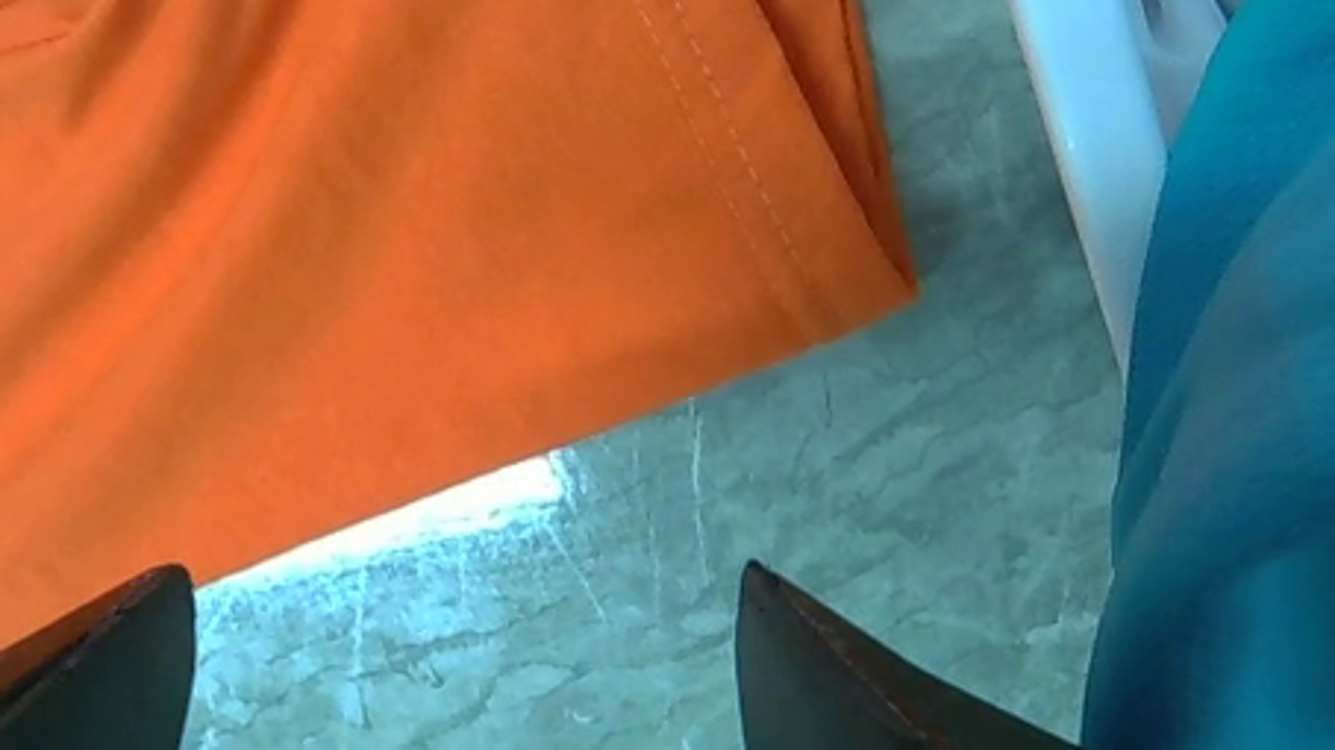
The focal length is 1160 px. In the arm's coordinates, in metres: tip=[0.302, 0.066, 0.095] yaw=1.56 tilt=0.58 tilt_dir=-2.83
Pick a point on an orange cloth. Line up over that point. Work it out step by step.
Orange cloth: pixel (101, 169)
Spot straight below the gripper: (562, 412)
Gap right in the picture ≈ -0.093 m
Gap up in the picture ≈ 0.046 m
Picture right, in the arm's axes = (cos(yaw), sin(yaw)) = (cos(1.56), sin(1.56)) = (0.011, 1.000)
Picture up, in the arm's axes = (-sin(yaw), cos(yaw)) = (-1.000, 0.011)
Move = gap right × picture right + gap up × picture up = -0.093 × (0.011, 1.000) + 0.046 × (-1.000, 0.011) = (-0.047, -0.092) m
New position = tip + move = (0.302, 0.066) + (-0.047, -0.092) = (0.255, -0.026) m
Length of the move = √((-0.047)² + (-0.092)²) = 0.103 m
Lined up before moving (within 0.02 m)? 0.103 ≥ 0.02, so no
